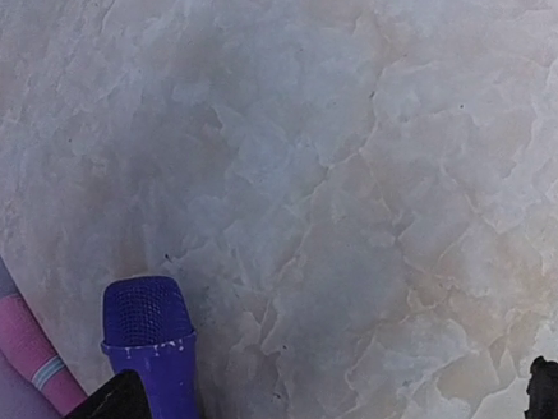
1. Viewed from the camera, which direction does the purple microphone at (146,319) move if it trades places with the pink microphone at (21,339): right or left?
left
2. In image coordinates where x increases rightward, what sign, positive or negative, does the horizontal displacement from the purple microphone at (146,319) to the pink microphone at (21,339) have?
negative
